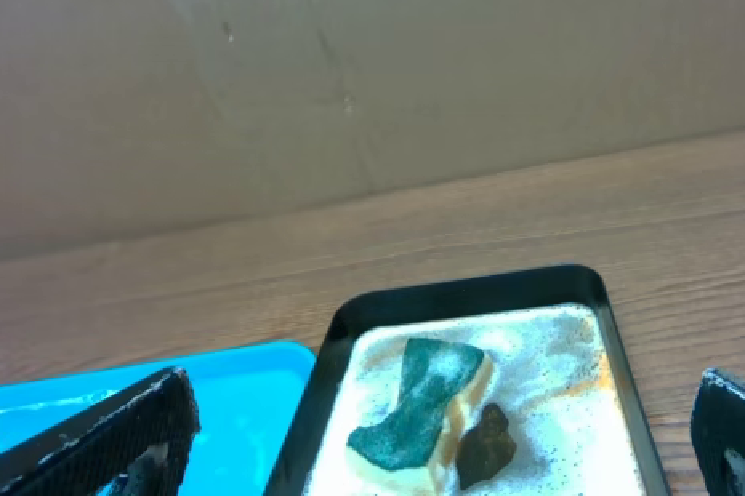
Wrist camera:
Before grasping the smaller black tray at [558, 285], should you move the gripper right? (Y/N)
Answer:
Y
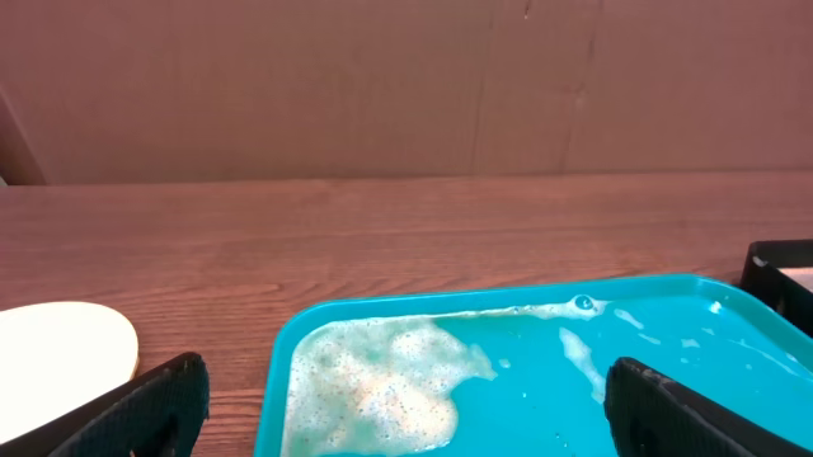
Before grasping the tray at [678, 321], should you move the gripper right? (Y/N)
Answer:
Y
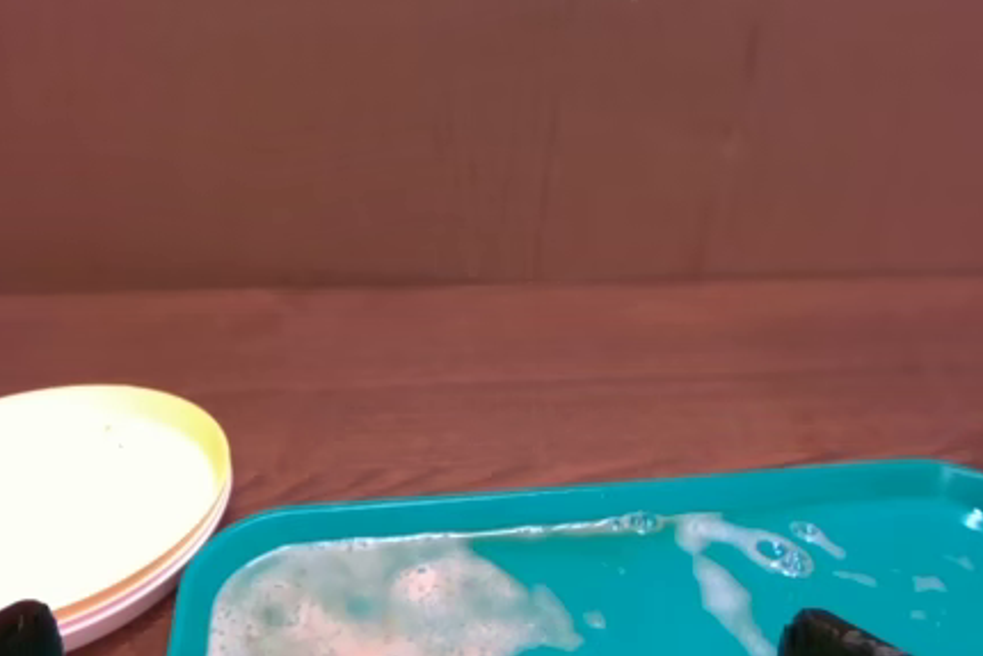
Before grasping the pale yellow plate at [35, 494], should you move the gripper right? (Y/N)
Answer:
N
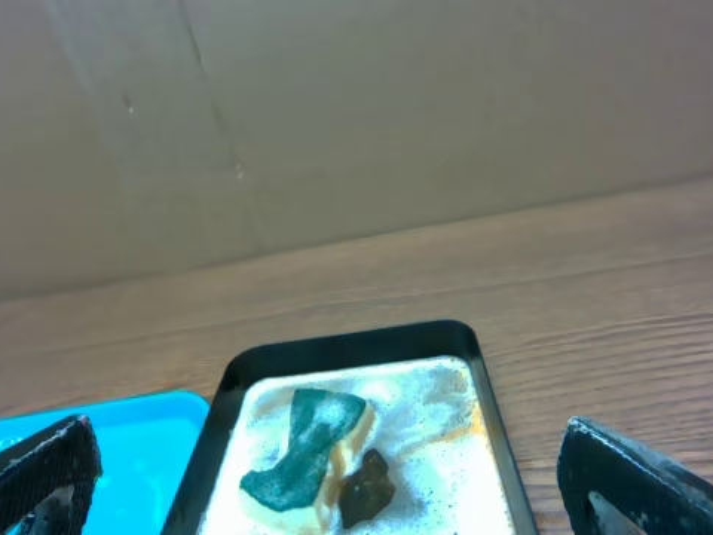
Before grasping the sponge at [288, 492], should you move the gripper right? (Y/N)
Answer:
N
